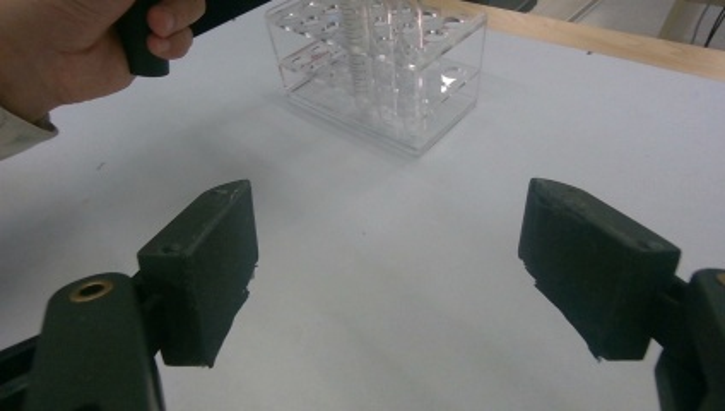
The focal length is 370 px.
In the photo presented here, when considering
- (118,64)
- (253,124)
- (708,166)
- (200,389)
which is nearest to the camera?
(200,389)

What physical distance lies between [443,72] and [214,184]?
18.8cm

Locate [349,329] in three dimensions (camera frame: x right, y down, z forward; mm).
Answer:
(-6, 64, 192)

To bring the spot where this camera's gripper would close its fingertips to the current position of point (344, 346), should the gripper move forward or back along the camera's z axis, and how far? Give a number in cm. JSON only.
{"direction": "forward", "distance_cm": 7.4}

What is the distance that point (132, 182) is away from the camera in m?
0.287

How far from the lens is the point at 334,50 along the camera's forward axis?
0.278 metres

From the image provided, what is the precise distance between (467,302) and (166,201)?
218 millimetres

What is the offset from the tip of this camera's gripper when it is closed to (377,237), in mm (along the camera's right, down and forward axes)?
(0, 13, 117)

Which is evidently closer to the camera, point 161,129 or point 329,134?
point 329,134

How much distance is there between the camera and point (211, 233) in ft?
0.248

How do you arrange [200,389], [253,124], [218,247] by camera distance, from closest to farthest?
[218,247] < [200,389] < [253,124]

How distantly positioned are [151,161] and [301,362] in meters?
0.217

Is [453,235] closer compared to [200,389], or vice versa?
[200,389]

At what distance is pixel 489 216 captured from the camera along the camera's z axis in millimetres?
231

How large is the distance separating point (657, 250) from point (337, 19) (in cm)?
25.0

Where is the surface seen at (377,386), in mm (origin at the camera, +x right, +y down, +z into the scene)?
(7, 84, 172)

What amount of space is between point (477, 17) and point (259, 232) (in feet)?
0.676

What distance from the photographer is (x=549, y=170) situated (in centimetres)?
25.1

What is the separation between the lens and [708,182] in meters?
0.230

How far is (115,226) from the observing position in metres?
0.257

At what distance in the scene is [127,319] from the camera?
5.8 cm

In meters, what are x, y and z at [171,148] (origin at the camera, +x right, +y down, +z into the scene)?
(-0.160, -0.048, 0.311)

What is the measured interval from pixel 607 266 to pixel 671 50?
1.399 ft

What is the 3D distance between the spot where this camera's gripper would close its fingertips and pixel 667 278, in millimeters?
65

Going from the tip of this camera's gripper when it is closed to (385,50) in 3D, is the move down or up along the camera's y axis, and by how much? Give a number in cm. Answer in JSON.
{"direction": "up", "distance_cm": 10.8}

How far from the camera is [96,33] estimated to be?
18.4 centimetres

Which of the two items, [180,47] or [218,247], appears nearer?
[218,247]
